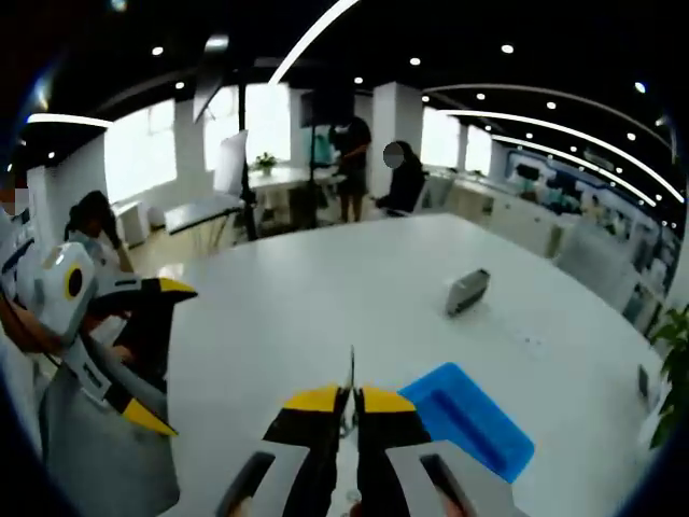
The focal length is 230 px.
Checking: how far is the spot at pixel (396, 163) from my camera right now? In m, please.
1.617 m
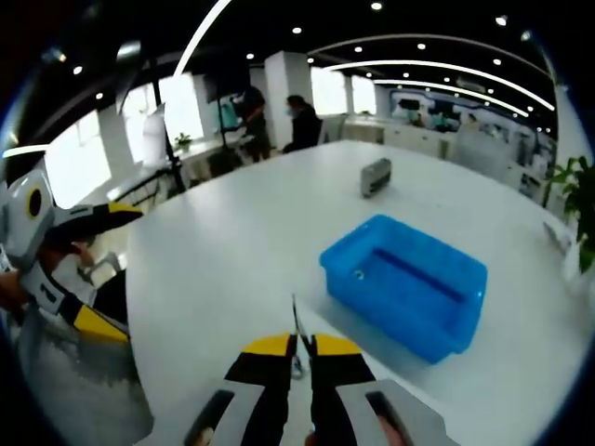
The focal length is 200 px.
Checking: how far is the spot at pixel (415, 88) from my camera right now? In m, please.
3.637 m
